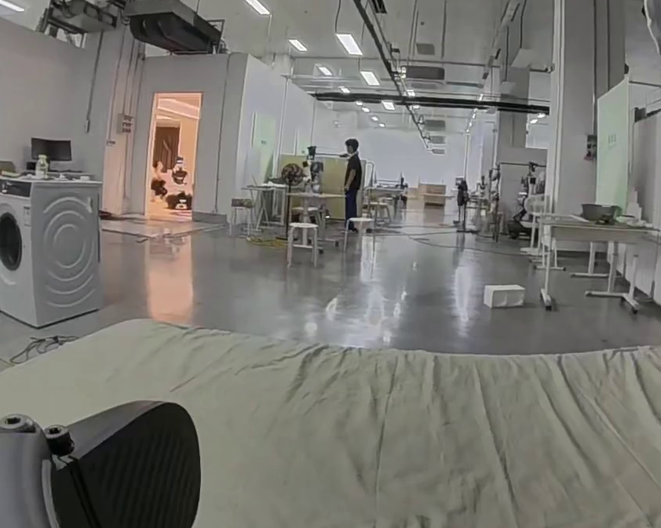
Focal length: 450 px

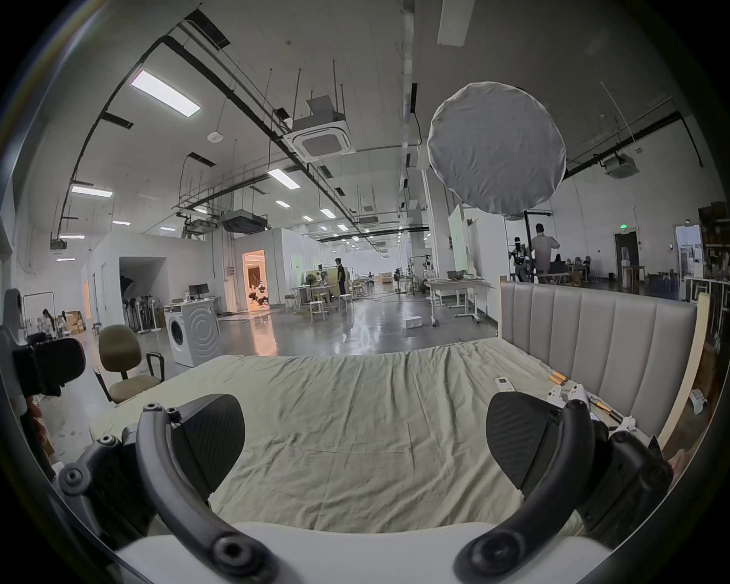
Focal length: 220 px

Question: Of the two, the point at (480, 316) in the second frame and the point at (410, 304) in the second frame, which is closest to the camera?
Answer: The point at (480, 316) in the second frame.

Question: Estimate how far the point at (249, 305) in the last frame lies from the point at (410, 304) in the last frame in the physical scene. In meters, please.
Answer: 5.82 m.

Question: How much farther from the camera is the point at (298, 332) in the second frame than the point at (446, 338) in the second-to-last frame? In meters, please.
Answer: 1.28 m.

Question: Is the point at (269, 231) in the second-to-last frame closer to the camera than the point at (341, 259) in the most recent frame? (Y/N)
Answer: Y.

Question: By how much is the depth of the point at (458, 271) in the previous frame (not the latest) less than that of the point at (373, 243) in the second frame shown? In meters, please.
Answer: 3.03 m.

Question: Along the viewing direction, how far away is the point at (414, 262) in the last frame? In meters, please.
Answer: 7.69 m.

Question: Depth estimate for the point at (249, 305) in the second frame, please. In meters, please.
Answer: 7.36 m.

